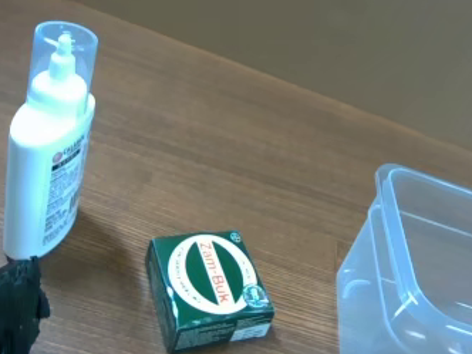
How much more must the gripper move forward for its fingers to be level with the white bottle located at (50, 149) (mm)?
129 millimeters more.
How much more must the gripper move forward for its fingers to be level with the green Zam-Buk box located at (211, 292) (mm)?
124 millimeters more.
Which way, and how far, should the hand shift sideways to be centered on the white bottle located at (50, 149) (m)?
About 0.108 meters left.
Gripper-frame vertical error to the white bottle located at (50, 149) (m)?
The gripper should go 0.042 meters down.
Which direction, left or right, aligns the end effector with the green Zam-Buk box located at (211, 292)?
Left, no doubt.
